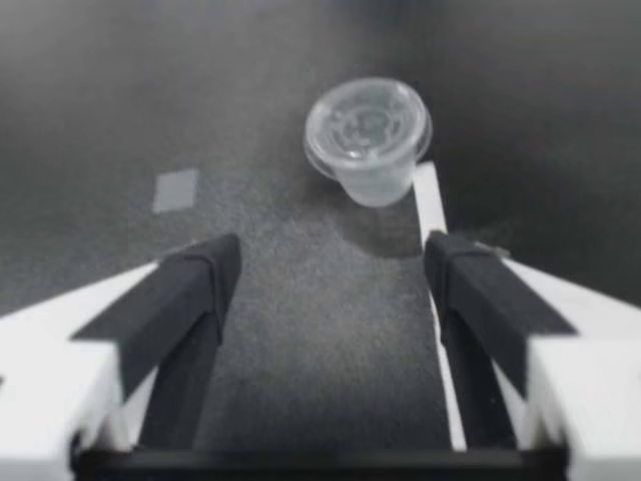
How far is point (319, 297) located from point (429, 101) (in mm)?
103

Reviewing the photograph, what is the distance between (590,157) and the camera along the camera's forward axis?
234 mm

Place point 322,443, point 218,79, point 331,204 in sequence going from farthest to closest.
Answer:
point 218,79 → point 331,204 → point 322,443

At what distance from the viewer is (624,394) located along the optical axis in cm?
5.9

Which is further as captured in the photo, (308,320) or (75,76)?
(75,76)

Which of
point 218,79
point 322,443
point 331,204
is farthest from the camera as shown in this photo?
point 218,79

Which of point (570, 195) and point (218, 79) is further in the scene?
point (218, 79)

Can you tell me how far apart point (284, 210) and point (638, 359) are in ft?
0.64

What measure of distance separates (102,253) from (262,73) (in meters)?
0.12

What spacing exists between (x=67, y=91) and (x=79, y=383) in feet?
1.02

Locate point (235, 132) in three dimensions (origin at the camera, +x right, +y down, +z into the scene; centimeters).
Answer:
(-3.7, -5.3, 28.7)

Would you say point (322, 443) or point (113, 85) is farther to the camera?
point (113, 85)

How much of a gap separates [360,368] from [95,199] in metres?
0.15

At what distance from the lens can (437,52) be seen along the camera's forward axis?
288 millimetres

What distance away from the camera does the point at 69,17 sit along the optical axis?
381 mm

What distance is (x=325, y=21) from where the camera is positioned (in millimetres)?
320

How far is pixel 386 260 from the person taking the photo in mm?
229

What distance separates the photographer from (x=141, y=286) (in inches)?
3.48

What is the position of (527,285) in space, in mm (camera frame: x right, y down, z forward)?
(28, 5, 87)

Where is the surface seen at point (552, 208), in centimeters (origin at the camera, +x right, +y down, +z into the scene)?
(8.3, -1.4, 22.5)

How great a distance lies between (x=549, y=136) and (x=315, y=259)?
101mm

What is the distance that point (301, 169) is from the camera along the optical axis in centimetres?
26.5

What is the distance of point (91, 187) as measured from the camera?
28.7cm
